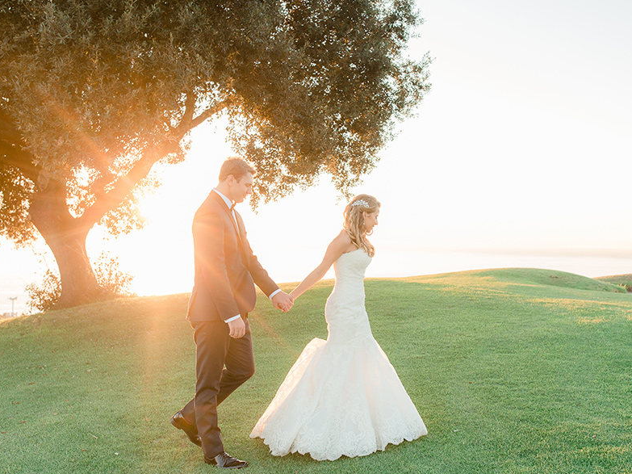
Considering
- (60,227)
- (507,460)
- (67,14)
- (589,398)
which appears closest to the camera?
(507,460)

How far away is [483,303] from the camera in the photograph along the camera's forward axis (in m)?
14.0

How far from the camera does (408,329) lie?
468 inches

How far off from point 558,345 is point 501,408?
3.75 meters

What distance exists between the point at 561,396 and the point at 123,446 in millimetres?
5784

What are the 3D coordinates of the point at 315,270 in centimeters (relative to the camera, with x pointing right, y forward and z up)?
(-1, 601, -40)

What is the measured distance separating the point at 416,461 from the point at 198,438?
2.41m

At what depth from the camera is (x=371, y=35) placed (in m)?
13.8

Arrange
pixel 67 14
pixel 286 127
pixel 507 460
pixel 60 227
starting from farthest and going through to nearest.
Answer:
pixel 60 227
pixel 286 127
pixel 67 14
pixel 507 460

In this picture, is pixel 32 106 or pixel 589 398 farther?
pixel 32 106

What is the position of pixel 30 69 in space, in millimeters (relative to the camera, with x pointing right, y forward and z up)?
(-5637, 10393, 3301)

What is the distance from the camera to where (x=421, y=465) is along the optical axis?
5.12m

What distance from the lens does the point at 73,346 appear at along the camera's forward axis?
12.5 m

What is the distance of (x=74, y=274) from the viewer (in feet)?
55.5

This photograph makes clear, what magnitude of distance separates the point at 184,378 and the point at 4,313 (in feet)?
59.3

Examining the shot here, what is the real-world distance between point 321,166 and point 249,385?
7910mm

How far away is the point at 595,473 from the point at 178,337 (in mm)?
9727

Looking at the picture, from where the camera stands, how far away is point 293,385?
19.0ft

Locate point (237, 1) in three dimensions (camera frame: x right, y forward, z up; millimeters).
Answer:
(-1807, 12004, 5474)

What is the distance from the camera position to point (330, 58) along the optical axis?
13.5 m

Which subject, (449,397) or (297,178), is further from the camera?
(297,178)

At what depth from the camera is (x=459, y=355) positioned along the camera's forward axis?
371 inches

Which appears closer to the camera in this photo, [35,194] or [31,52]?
[31,52]
